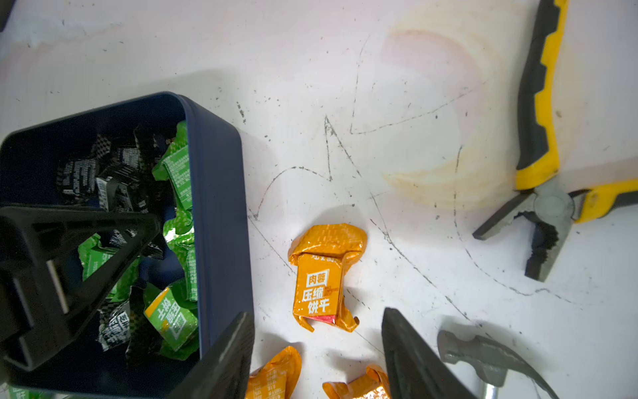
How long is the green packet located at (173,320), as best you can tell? 43 millimeters.
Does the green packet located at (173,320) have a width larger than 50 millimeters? No.
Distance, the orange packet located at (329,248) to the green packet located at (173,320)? 140 millimeters.
